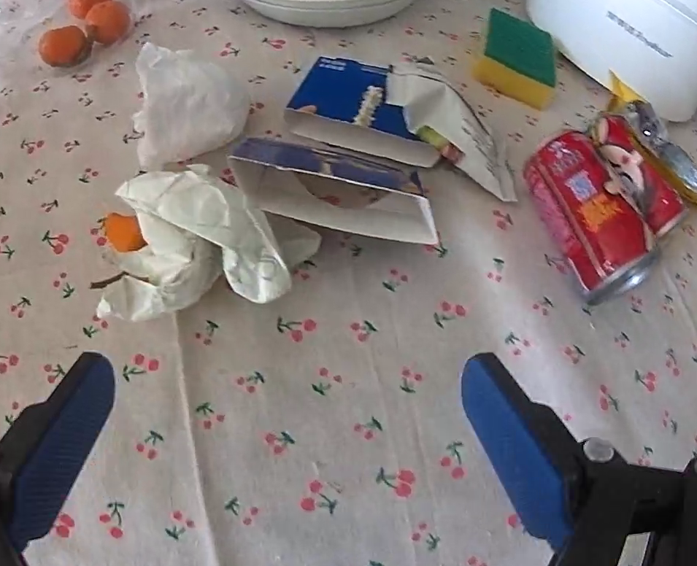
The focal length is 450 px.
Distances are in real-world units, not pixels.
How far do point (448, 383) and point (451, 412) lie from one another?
0.014 metres

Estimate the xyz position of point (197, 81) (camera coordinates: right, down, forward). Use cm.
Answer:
(-7.7, -10.5, 20.7)

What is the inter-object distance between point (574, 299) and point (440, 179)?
0.344 feet

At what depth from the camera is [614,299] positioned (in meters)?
0.229

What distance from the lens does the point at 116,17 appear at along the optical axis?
273 mm

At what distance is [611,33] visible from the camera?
28.0 cm

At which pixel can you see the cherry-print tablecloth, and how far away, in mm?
(343,361), 207 mm

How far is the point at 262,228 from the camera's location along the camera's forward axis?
0.575 ft

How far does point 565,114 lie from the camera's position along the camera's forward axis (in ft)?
1.007

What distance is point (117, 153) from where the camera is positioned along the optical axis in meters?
0.239

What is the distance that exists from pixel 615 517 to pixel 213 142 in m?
0.244

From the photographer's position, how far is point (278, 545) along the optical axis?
16.5cm

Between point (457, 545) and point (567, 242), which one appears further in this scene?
point (567, 242)

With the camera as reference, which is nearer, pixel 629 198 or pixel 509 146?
pixel 629 198

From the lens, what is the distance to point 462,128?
23.1 cm

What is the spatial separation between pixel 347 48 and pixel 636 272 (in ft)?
0.839

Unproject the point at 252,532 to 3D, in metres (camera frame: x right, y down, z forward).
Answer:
(-0.036, 0.107, 0.166)
